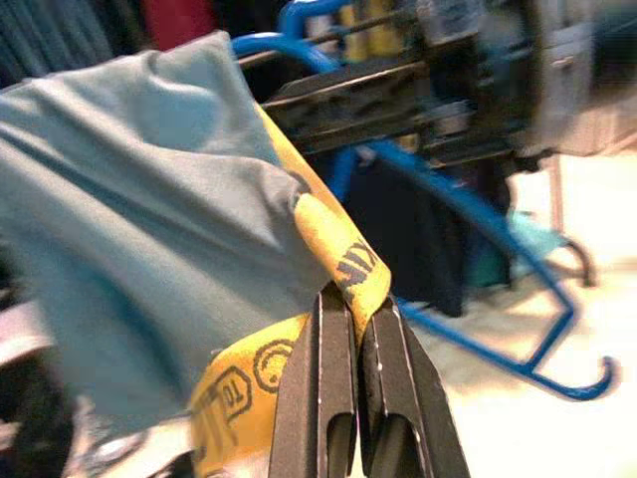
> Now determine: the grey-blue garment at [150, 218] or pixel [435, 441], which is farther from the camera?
The grey-blue garment at [150, 218], by depth.
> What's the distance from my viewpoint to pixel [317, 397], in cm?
I'd estimate 7.0 cm.
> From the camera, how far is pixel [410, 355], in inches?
Roughly 3.1 in from the viewpoint.
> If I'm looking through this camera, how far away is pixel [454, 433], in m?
0.067 m.
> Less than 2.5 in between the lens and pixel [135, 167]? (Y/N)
N
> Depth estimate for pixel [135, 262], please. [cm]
12.6 cm or so.
